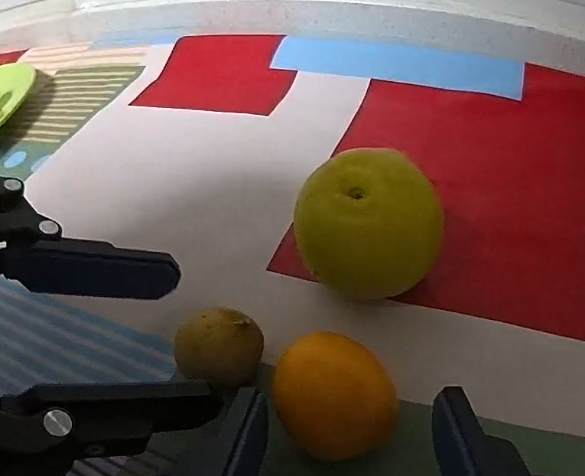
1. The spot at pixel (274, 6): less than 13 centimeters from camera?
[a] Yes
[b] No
b
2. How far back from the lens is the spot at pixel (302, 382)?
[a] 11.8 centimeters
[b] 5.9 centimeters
a
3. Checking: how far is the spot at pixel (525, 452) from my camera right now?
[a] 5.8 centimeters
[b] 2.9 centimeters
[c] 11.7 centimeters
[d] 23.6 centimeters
c
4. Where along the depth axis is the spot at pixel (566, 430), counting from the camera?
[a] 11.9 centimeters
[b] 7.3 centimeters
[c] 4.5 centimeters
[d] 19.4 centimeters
a
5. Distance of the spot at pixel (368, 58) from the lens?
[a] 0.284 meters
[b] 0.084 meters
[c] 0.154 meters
a
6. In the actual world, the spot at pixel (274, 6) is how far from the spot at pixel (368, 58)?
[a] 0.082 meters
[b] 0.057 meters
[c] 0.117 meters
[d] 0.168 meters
a
